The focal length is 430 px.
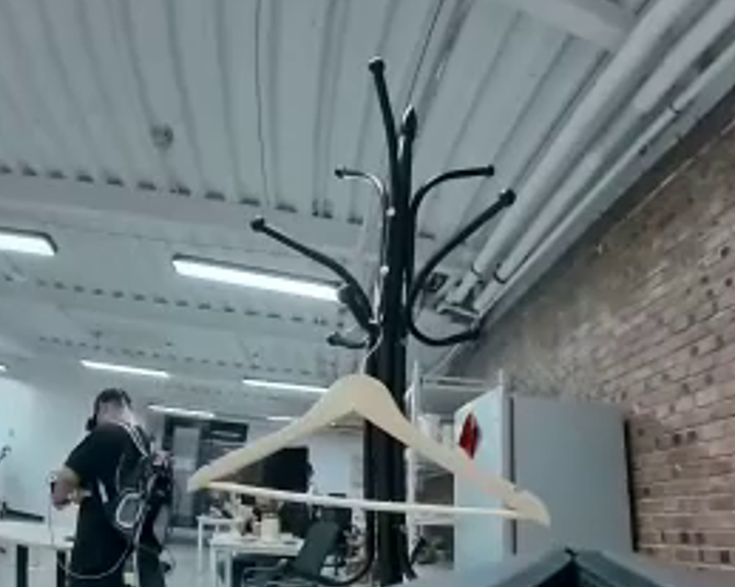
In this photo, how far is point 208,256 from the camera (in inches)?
146.24

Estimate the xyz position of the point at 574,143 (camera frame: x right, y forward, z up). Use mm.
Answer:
(774, 1564, 637)

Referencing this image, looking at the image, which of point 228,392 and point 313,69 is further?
point 228,392

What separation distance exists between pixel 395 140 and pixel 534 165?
6.285 feet

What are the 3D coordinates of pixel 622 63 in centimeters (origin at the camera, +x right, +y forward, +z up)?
(77.8, 121.8, 83.1)

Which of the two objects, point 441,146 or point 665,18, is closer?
point 665,18

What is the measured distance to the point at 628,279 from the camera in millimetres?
1600

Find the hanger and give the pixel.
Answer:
(364, 429)

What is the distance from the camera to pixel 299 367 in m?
5.24

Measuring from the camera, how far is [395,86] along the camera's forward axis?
2.06 m

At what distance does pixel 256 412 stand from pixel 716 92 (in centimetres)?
551.2

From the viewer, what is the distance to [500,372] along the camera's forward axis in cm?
283.9

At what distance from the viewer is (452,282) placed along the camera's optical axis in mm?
3482

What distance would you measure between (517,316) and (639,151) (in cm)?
153.1

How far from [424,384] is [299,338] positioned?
89.00 inches

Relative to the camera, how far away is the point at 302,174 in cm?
277.0

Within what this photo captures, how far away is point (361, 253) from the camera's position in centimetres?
303.3

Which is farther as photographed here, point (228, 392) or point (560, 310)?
point (228, 392)
